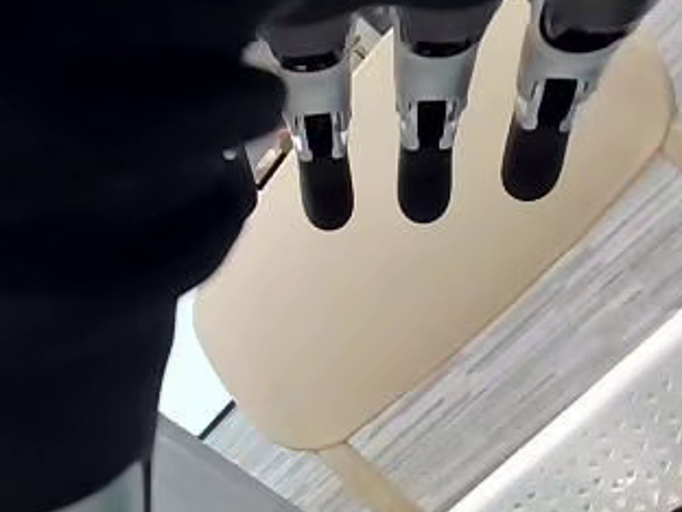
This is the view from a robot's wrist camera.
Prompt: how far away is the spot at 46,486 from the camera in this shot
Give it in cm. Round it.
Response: 6

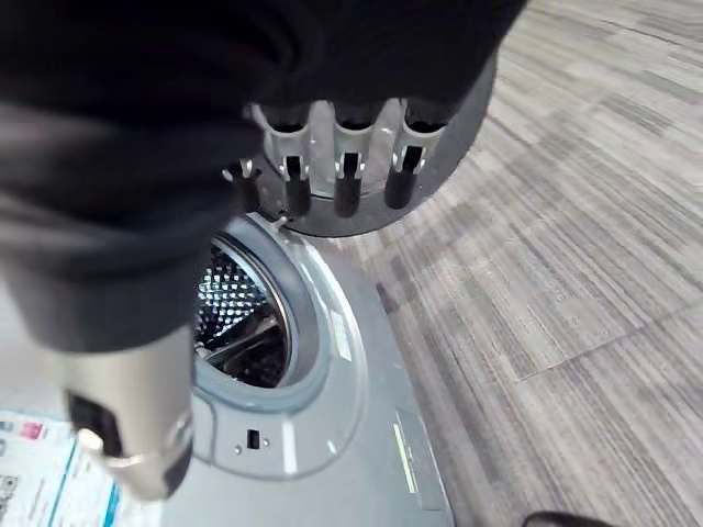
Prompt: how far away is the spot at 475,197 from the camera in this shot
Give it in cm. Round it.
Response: 76

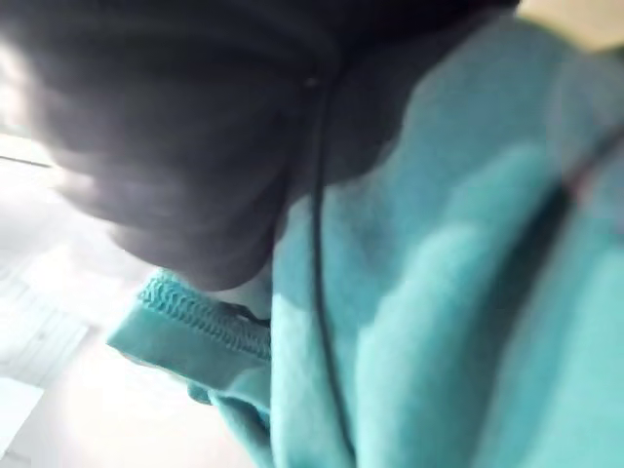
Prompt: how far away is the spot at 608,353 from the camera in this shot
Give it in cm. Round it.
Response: 4

